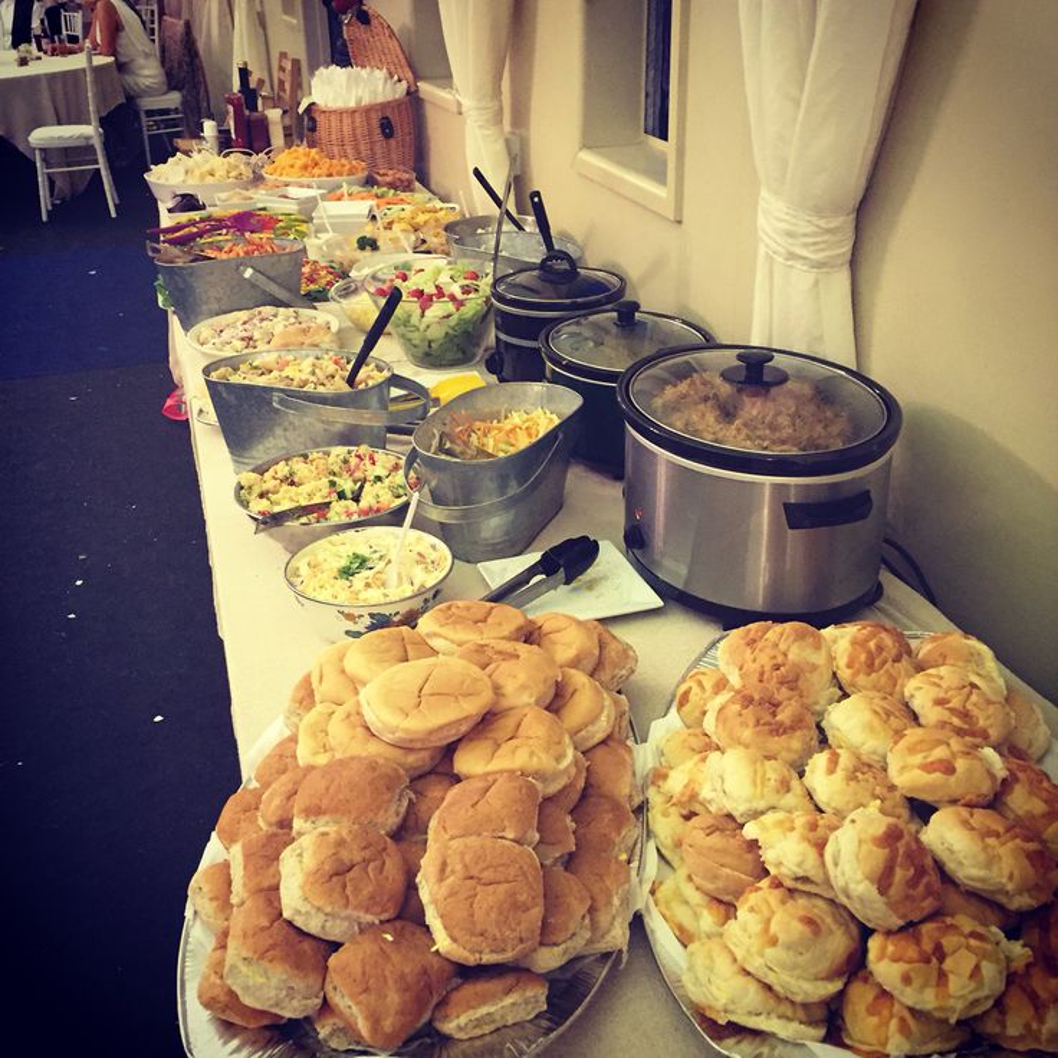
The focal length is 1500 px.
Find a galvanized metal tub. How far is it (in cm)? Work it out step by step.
Position in the image: (306, 410)
Edge pixels: (217, 416), (427, 404)
Span in pixels = sqrt((427 - 217)**2 + (416 - 404)**2) = 210 px
Actual span ~ 28.9 cm
Depth = focal length * actual span / span in pixels = 1500 * 28.9 / 210 = 206.4 cm
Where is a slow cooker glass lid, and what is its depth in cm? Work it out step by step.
Position in the image: (758, 407)
Edge pixels: (628, 390), (884, 416)
Span in pixels = sqrt((884 - 628)**2 + (416 - 390)**2) = 257 px
Actual span ~ 30.3 cm
Depth = focal length * actual span / span in pixels = 1500 * 30.3 / 257 = 176.8 cm
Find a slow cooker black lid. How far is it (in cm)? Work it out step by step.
Position in the image: (772, 360)
Edge pixels: (617, 388), (899, 426)
Span in pixels = sqrt((899 - 617)**2 + (426 - 388)**2) = 285 px
Actual span ~ 33.2 cm
Depth = focal length * actual span / span in pixels = 1500 * 33.2 / 285 = 174.7 cm
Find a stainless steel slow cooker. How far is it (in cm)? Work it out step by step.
Position in the image: (755, 480)
Edge pixels: (643, 360), (870, 601)
Span in pixels = sqrt((870 - 643)**2 + (601 - 360)**2) = 331 px
Actual span ~ 38.2 cm
Depth = focal length * actual span / span in pixels = 1500 * 38.2 / 331 = 173.1 cm
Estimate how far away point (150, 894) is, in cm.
235.4
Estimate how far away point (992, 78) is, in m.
1.667
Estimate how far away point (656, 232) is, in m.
2.510
